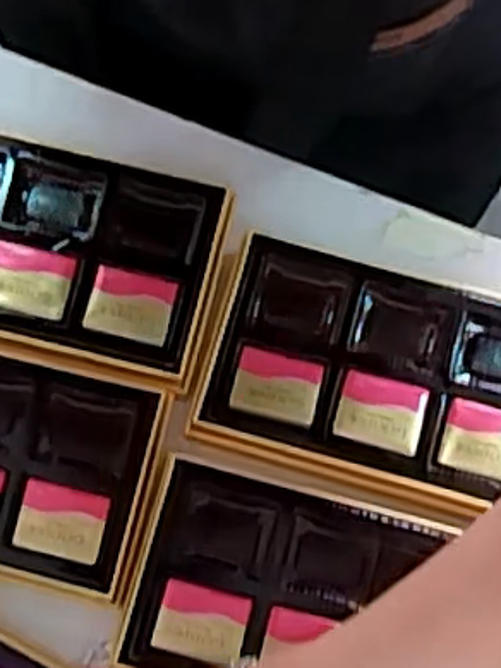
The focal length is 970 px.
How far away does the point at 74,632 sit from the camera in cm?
42.8

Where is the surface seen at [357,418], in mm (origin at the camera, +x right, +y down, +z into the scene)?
(50, 40, 456)

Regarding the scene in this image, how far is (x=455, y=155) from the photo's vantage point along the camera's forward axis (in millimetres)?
598

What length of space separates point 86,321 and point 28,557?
0.11m

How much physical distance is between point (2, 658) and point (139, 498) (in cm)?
9.5

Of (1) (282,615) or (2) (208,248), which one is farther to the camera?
(2) (208,248)

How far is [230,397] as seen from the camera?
45.3 centimetres

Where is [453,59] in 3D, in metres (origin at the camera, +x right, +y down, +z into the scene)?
(0.098, -0.131, 0.512)

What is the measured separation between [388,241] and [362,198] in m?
0.03

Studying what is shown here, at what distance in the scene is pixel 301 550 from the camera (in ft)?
1.43

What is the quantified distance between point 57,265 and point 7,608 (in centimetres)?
16.4

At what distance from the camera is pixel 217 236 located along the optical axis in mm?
484

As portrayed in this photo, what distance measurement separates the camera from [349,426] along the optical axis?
45.4cm

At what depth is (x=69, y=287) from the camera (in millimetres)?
464

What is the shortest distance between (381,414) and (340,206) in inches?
4.83

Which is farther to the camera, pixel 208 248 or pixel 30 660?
pixel 208 248

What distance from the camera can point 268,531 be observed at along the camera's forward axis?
0.44m

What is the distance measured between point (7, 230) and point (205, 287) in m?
0.10

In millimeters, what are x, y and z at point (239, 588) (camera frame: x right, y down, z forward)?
(-5, 115, 429)

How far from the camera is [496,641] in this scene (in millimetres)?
293
